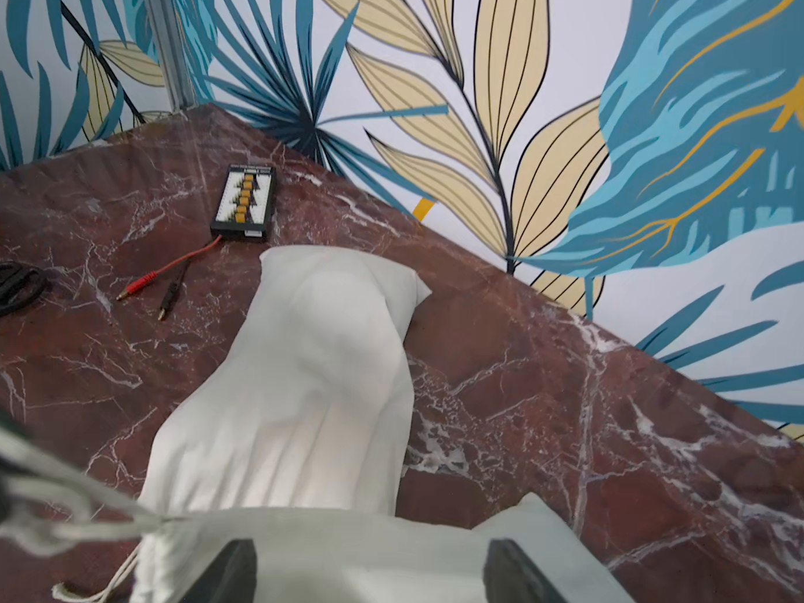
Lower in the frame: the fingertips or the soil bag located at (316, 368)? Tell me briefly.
The fingertips are lower in the frame.

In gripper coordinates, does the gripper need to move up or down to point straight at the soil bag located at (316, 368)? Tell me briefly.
The gripper should go down.

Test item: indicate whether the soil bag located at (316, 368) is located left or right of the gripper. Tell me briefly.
Confirmed: left.

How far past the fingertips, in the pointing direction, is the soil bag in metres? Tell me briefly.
The soil bag is 0.192 metres ahead.

